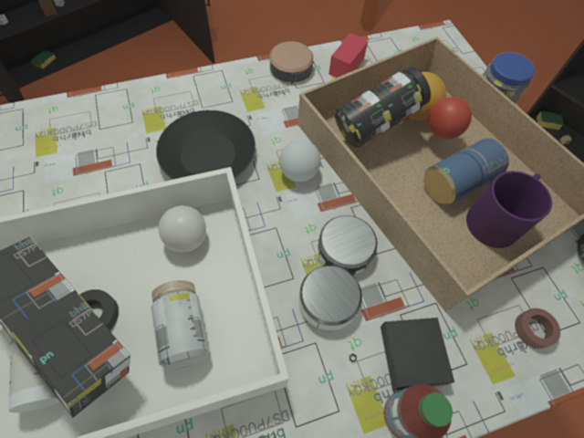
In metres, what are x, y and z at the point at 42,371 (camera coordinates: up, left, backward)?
(-0.153, 0.250, -0.400)

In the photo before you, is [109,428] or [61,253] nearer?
[109,428]

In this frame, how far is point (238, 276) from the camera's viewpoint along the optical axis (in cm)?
57.6

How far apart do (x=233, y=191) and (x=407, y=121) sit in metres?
0.368

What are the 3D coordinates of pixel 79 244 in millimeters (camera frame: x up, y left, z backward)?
(-37, 315, -592)

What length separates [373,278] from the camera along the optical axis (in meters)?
0.584

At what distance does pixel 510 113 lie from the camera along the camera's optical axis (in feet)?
2.203

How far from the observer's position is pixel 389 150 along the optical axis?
697 millimetres

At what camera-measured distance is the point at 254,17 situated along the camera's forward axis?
2251 mm

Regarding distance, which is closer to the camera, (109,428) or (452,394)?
(109,428)

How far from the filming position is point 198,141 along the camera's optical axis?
691mm

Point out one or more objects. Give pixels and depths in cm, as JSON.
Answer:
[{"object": "ball", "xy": [182, 229], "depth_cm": 54.0}, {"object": "box", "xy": [416, 353], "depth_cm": 50.7}, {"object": "bottle", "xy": [418, 412], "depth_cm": 40.9}]

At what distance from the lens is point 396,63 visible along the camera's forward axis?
0.729m

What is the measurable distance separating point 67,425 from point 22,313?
157 mm

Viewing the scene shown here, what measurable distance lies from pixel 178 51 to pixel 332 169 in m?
1.757

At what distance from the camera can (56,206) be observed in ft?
1.769

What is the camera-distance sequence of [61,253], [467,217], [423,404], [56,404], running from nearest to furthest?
1. [423,404]
2. [56,404]
3. [61,253]
4. [467,217]

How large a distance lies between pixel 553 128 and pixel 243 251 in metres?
1.912
